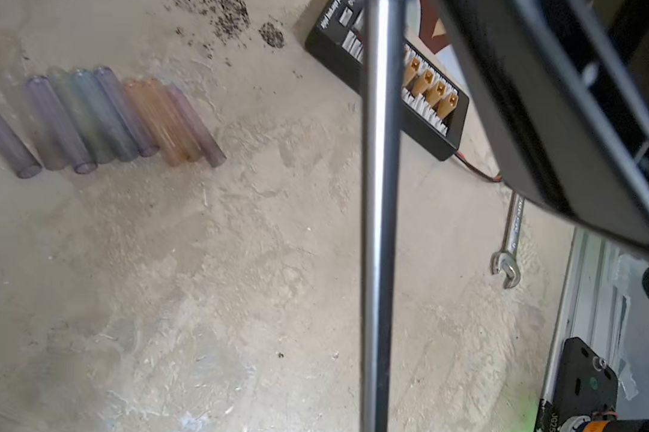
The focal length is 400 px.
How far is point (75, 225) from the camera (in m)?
0.194
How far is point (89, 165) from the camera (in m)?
0.203
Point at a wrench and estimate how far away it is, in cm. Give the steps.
Location: (504, 264)
Edges: (504, 288), (508, 207)
Span in the image = √((508 - 504)² + (288 - 207)²) = 81 px
Real span ≈ 7.9 cm
Depth = focal length × real span / span in the image = 400 × 7.9 / 81 = 39.0 cm
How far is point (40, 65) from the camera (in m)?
0.205
